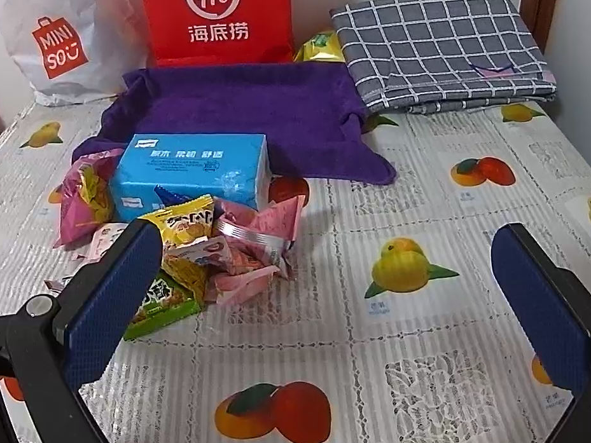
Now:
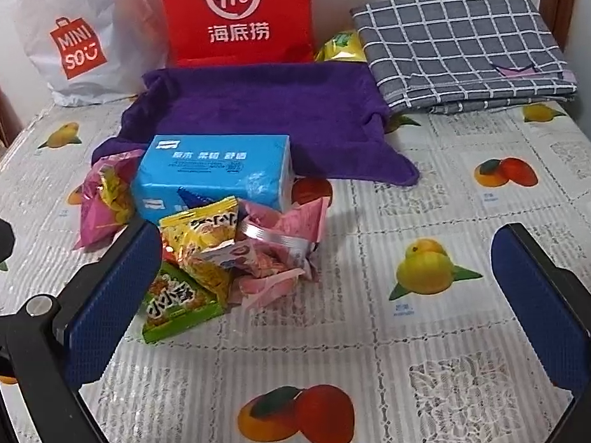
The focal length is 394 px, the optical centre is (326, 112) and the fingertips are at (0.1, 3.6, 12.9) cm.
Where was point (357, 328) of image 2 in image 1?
[333, 326]
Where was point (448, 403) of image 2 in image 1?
[425, 401]
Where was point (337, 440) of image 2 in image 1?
[314, 438]
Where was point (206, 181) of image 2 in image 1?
[183, 179]
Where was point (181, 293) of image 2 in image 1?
[158, 291]
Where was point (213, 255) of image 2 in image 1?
[187, 251]
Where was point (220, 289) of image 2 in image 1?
[196, 286]
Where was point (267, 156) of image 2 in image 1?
[244, 154]
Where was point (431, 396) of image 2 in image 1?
[407, 394]
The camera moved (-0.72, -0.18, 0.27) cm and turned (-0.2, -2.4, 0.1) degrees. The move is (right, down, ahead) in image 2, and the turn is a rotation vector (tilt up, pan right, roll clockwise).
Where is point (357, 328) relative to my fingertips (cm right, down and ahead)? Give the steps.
Same point in image 1: (333, 326)
Lens distortion: too large to triangulate
Depth ~ 28.1 cm
Right of the camera ~ 2.5 cm
Down from the camera ~ 17.4 cm
Offset = (right, down, depth) - fingertips = (2.5, 17.4, 28.1) - (0.1, 3.6, 12.9) = (2.4, 13.8, 15.2) cm
Between the fingers? no
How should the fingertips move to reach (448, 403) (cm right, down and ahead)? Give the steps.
Same point in image 1: (425, 401)
Lens distortion: too large to triangulate
Depth ~ 21.9 cm
Right of the camera ~ 9.0 cm
Down from the camera ~ 21.4 cm
Offset = (right, down, depth) - fingertips = (9.0, 21.4, 21.9) - (0.1, 3.6, 12.9) = (8.9, 17.8, 9.0) cm
Between the fingers? no
